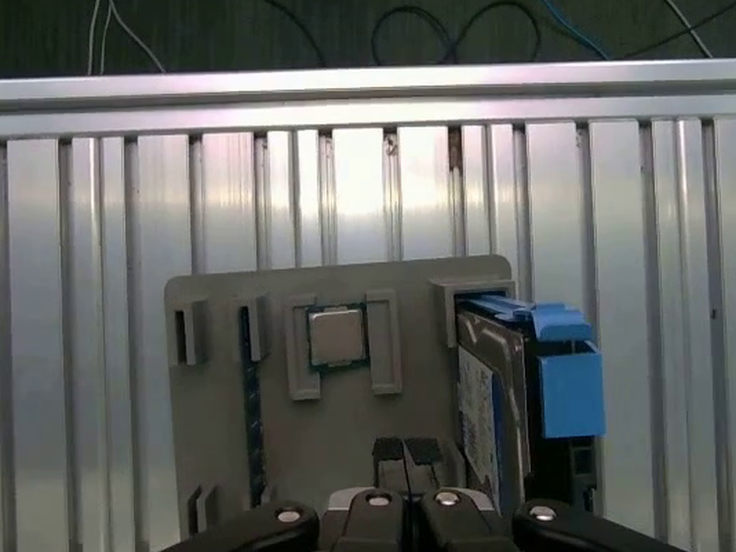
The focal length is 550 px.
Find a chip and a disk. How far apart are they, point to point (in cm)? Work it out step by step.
Chip: at (334, 336), depth ~ 31.5 cm
Disk: at (492, 398), depth ~ 21.9 cm
Difference in the image plane ~ 7.0 cm
Depth difference = 31.5 - 21.9 = 9.6 cm
Distance = sqrt(difference in the image plane**2 + depth difference**2) = sqrt(7.0**2 + 9.6**2) = 11.9 cm
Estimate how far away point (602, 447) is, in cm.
33.4
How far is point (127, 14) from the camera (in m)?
1.189
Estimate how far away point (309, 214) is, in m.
0.335
